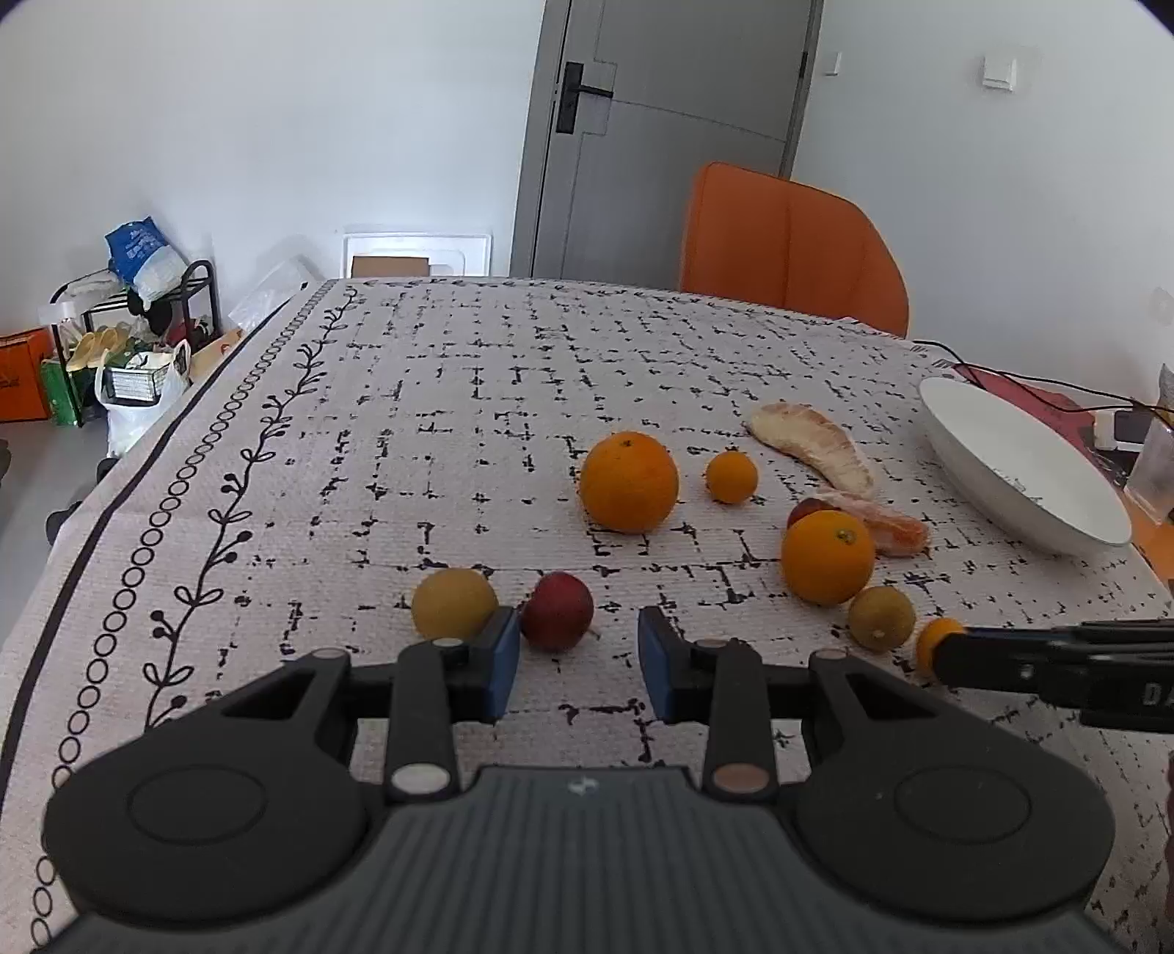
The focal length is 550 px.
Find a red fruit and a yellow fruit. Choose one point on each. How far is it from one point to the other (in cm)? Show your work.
Red fruit: at (555, 610), depth ≈ 16.5 cm
Yellow fruit: at (453, 604), depth ≈ 15.9 cm
Difference across the image ≈ 3.0 cm
Depth difference = 16.5 - 15.9 = 0.6 cm
Total distance = √(difference across the image² + depth difference²) = √(3.0² + 0.6²) = 3.1 cm
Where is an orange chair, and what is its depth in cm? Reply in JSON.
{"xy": [788, 246], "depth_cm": 80.2}
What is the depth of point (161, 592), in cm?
15.6
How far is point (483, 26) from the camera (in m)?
1.14
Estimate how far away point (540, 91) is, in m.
1.29
